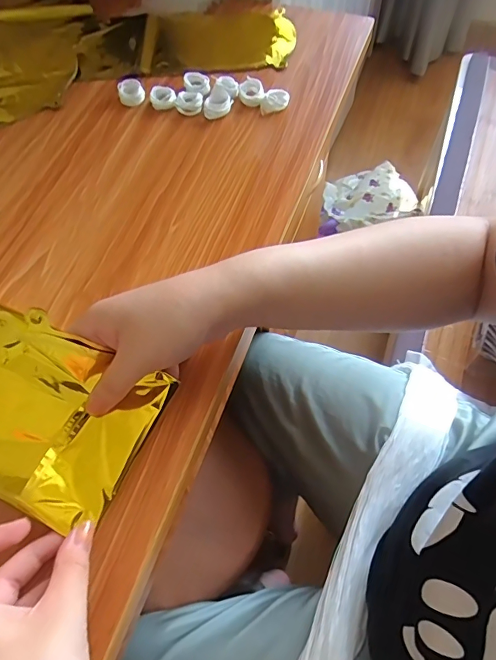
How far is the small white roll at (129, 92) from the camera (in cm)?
49.7
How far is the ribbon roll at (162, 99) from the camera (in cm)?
49.0
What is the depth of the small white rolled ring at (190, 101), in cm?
48.7
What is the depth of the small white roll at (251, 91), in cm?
49.0
